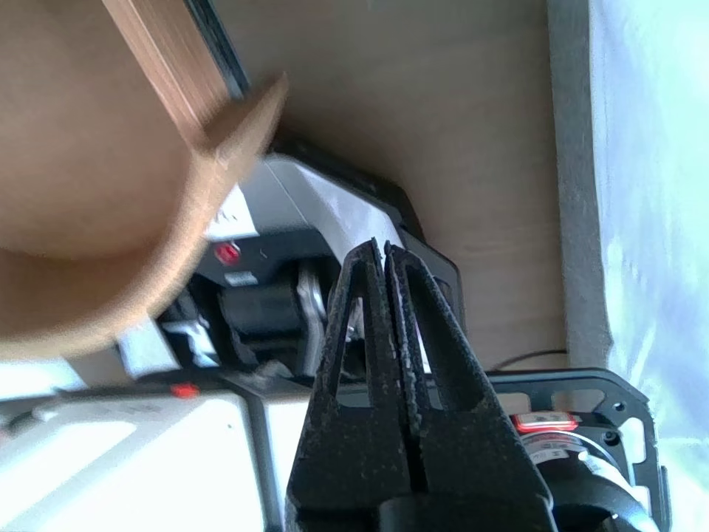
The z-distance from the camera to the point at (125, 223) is 364 mm.
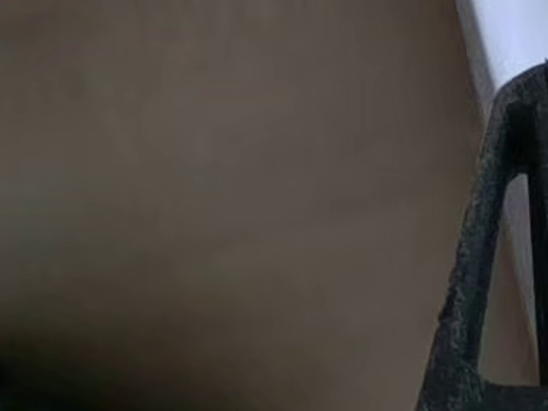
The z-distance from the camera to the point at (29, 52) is 788 mm.
